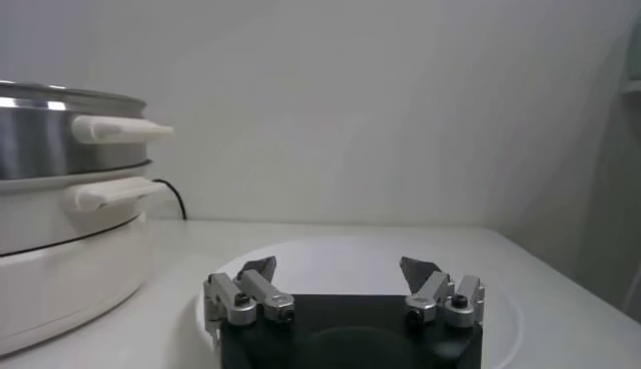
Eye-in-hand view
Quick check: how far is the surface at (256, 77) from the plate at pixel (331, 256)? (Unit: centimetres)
38.4 cm
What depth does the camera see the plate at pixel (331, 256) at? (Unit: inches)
18.1 in
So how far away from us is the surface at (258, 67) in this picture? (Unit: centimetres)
63.7 cm
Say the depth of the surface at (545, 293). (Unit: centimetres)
40.4 cm
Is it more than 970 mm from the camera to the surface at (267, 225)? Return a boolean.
False
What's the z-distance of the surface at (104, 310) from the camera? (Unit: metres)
0.319 m
